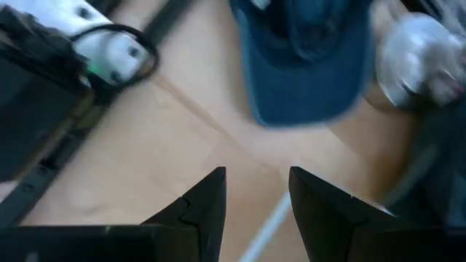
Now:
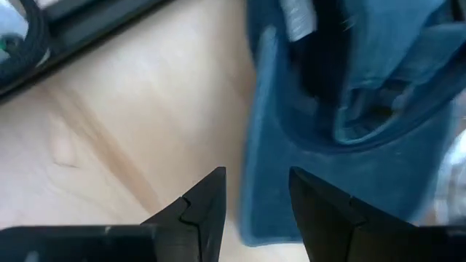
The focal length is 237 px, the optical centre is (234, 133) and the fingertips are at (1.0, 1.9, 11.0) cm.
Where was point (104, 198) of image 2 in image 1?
[182, 119]
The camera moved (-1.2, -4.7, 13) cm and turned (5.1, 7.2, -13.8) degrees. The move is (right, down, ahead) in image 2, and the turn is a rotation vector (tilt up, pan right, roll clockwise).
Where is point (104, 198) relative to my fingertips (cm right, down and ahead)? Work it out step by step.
Same point in image 1: (182, 119)
Lens distortion: small
Corrected for the turn = (182, 119) rotated by (-5.1, -7.2, 13.8) degrees = (153, 124)
Disparity in y = 124 − 198 = -74 px
Pixels from centre = 124 − 133 = -9 px
Depth = (focal length × move down − pixels from centre × move ahead) ÷ disparity = (237 × (-4.7) − (-9) × 13) ÷ (-74) = (-1113.9 − (-117)) ÷ (-74) = -996.9 ÷ (-74) = 13.5 cm
Right of the camera ≈ -7.6 cm
Down from the camera ≈ 3.7 cm
Offset = (right, down, depth) − fingertips = (-7.6, 3.7, 13.5) − (1.0, 1.9, 11.0) = (-8.6, 1.8, 2.5) cm
Would the fingertips close on that exact spot? no
